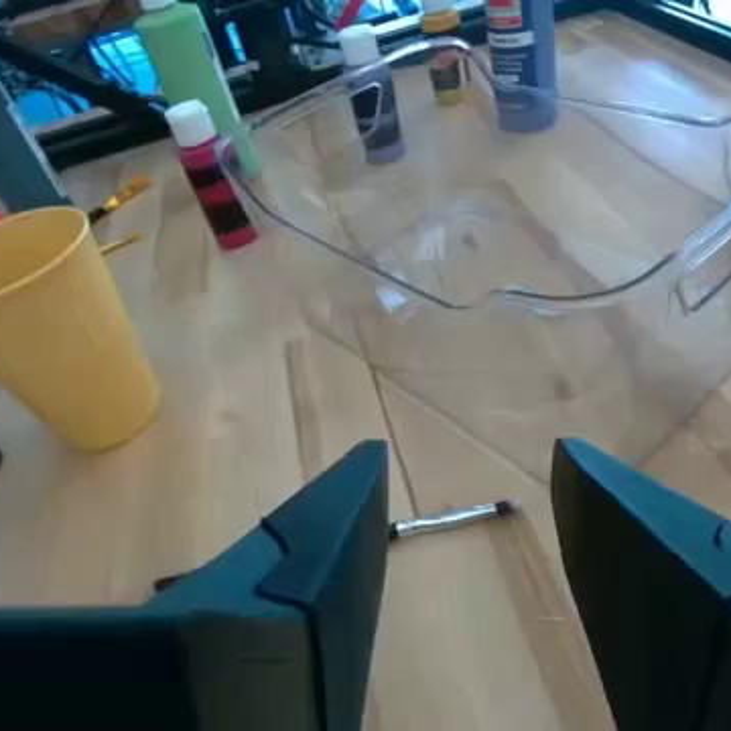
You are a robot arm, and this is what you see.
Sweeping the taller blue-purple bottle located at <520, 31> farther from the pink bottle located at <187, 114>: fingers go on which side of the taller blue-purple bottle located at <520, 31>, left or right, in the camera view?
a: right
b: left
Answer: b: left
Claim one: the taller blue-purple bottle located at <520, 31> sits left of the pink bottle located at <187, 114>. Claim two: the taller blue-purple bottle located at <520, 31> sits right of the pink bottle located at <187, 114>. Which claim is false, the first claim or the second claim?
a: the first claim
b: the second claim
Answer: a: the first claim
